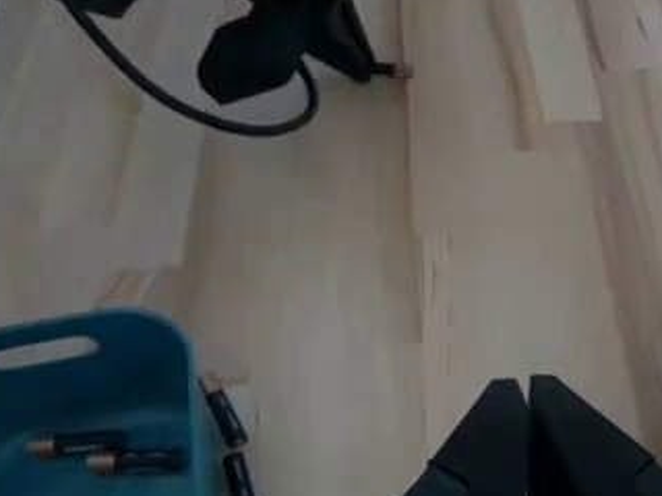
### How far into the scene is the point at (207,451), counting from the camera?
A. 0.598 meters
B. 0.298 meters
B. 0.298 meters

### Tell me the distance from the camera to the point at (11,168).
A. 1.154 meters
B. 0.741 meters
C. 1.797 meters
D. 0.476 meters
D. 0.476 meters

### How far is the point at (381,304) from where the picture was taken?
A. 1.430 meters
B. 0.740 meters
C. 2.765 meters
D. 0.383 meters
D. 0.383 meters

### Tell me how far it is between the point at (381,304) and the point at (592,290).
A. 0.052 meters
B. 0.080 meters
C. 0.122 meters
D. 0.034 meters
C. 0.122 meters

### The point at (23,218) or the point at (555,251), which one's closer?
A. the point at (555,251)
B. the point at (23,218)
A. the point at (555,251)

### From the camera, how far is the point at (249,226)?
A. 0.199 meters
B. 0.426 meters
B. 0.426 meters

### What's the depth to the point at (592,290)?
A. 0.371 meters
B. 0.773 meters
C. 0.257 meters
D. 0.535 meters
A. 0.371 meters

